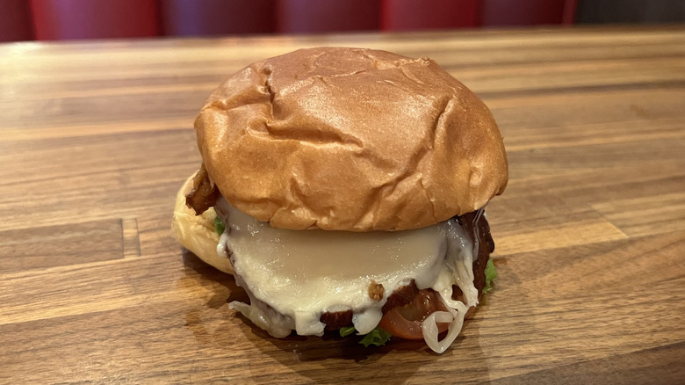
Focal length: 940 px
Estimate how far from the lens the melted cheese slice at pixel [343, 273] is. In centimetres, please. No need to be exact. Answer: about 33 centimetres
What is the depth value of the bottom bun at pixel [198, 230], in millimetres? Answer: about 367 millimetres
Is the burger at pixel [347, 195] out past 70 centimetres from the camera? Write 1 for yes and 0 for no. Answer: 0
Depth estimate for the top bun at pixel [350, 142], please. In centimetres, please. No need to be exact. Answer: about 32 centimetres
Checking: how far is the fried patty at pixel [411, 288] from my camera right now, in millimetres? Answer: about 327 millimetres
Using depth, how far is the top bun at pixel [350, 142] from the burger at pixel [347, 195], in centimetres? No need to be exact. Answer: about 2 centimetres
